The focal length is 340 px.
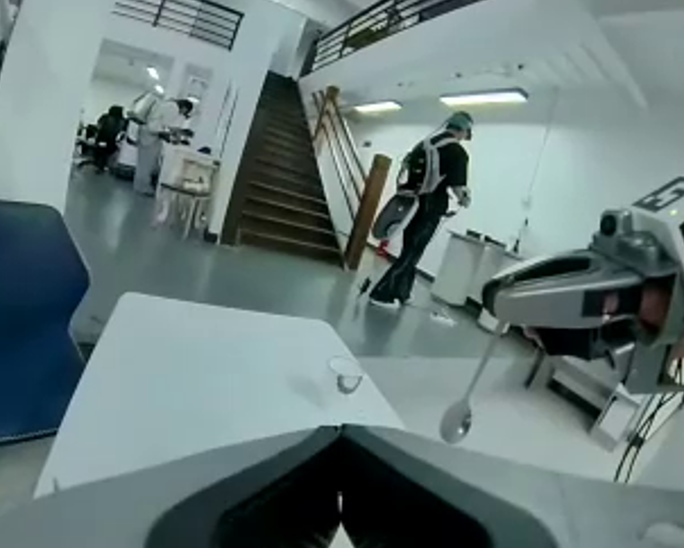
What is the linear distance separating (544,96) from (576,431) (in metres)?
3.304

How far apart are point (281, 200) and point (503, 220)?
2529mm

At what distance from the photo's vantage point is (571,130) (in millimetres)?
2875

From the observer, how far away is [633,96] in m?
2.222

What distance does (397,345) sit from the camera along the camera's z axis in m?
2.175

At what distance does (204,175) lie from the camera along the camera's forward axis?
122.94 inches

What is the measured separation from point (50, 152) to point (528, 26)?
3.055 meters

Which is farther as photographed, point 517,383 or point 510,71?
point 510,71

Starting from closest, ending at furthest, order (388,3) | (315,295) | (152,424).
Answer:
(152,424) < (315,295) < (388,3)

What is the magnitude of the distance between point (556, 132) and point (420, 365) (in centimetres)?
282.3

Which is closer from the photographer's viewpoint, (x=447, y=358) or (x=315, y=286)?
(x=447, y=358)

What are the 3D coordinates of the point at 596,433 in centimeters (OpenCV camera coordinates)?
(187.3, 120.1, 206.2)

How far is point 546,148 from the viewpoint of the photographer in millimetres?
3103

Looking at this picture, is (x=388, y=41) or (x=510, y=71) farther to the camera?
(x=388, y=41)

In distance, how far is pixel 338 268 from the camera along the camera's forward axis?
11.674 feet

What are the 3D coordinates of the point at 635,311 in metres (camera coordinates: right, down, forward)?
(0.211, 0.029, 0.201)

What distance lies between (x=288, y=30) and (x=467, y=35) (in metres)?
4.797

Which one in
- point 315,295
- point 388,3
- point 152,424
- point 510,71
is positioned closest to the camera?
point 152,424

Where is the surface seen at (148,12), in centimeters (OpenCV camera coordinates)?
(-342.4, -456.2, 460.0)

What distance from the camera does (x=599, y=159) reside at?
264.4 centimetres

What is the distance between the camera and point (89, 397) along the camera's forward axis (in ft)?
1.602

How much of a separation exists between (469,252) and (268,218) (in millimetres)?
2182

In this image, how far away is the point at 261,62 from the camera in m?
2.745
